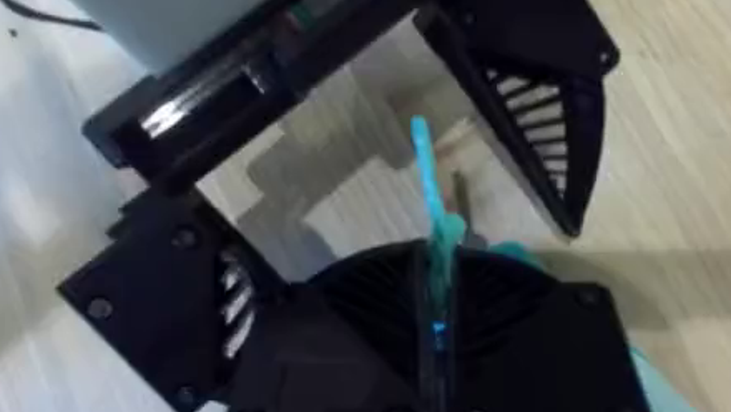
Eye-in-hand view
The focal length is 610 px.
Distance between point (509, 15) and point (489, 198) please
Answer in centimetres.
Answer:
11.5
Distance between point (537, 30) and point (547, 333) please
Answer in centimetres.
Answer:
9.3
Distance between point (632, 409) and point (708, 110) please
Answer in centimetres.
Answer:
19.5
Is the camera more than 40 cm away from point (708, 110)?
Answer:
No.
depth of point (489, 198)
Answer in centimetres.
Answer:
28.1
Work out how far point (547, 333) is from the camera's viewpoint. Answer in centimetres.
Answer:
14.6
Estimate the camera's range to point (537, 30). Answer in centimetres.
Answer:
18.2
